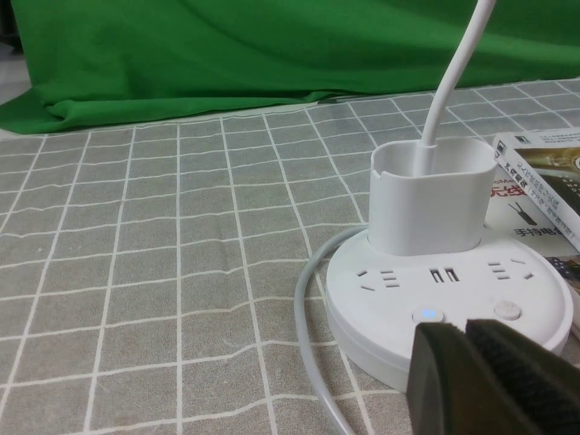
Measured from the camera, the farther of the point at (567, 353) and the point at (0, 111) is the point at (0, 111).
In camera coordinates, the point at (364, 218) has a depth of 17.2 inches.
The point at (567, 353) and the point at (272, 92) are 17.8 inches apart.
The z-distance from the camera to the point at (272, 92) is 26.0 inches.
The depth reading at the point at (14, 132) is 24.2 inches.
